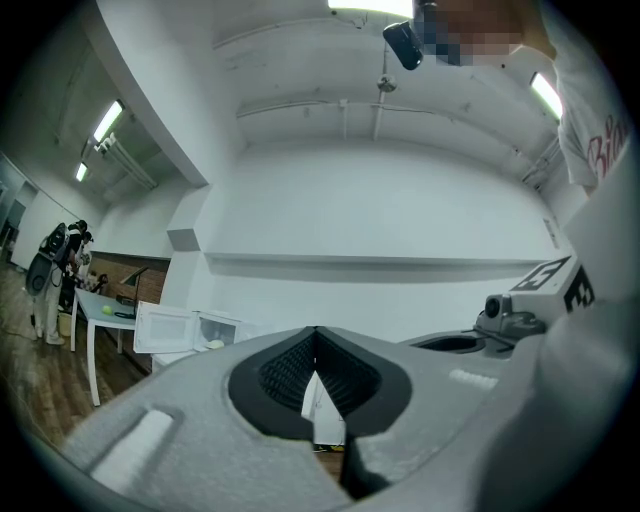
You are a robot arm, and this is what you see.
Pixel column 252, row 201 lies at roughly 132 cm from the camera.
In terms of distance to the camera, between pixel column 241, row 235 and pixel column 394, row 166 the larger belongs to pixel column 394, row 166.
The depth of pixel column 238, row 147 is 162 cm.
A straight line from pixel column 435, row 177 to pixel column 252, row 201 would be 190 cm long.
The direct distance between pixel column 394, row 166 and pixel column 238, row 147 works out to 193 cm.
